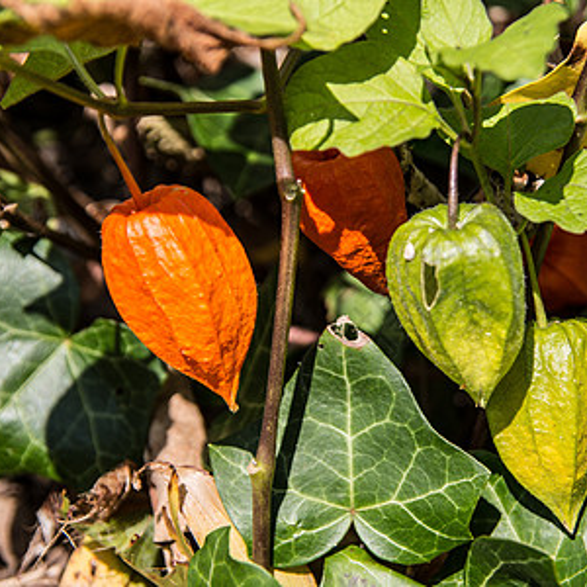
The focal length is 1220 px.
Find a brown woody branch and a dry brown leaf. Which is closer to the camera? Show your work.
Brown woody branch: pixel (30, 224), depth ≈ 36.2 cm
Dry brown leaf: pixel (190, 505), depth ≈ 32.5 cm
Comparison: 32.5 < 36.2
Answer: dry brown leaf
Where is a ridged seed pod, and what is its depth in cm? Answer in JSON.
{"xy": [558, 413], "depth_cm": 27.7}
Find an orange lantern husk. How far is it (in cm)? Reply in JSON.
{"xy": [182, 284], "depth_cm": 27.5}
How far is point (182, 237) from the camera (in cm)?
27.7
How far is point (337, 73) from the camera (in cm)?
27.3
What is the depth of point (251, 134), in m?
0.38
